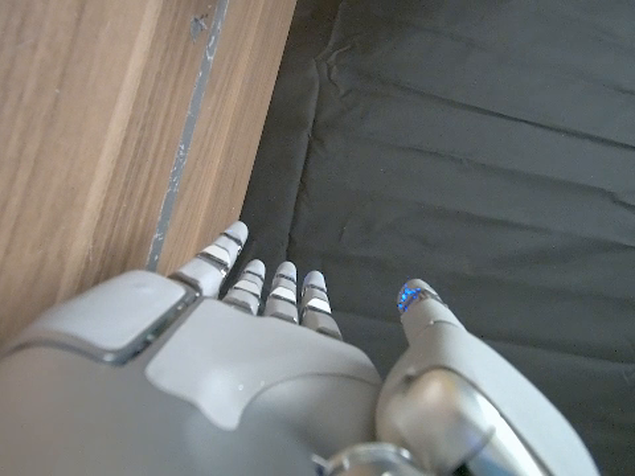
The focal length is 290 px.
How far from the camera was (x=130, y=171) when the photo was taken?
0.508 ft

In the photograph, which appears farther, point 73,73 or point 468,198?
point 468,198

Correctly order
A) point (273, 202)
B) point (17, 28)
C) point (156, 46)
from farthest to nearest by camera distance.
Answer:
point (273, 202) > point (156, 46) > point (17, 28)

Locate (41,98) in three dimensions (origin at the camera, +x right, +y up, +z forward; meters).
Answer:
(-0.102, 0.047, 0.100)

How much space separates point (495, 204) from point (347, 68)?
34.5 centimetres

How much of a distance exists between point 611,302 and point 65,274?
0.84m

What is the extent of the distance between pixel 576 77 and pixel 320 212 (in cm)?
51.3

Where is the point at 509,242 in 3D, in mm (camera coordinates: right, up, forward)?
(347, -9, 572)

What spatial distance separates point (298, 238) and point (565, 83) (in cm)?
54.4

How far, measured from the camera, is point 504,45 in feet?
1.81

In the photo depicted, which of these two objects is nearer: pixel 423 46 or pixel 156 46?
pixel 156 46

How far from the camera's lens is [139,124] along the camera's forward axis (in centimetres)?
15.4

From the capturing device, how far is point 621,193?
1.995ft

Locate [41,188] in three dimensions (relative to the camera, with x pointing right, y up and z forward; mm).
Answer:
(-110, 18, 107)

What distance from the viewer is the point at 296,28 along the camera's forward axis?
49.0cm

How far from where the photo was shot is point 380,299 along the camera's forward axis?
52.4 centimetres

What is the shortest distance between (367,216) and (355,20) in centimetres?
30.2

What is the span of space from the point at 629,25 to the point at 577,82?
12.9 centimetres

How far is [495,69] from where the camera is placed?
55.1cm

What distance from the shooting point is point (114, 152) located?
14.0cm

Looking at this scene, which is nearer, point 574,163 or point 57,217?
point 57,217

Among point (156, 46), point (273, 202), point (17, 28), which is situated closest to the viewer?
point (17, 28)

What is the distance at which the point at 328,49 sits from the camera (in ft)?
1.64
